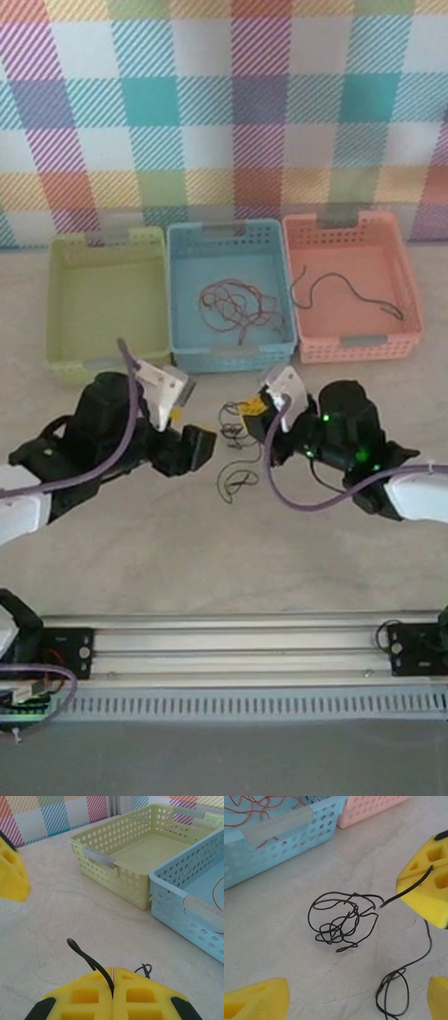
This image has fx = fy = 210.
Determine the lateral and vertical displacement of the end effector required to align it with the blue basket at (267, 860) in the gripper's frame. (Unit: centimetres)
Left 11.1 centimetres / up 1.2 centimetres.
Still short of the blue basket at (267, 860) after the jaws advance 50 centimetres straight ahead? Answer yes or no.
No.
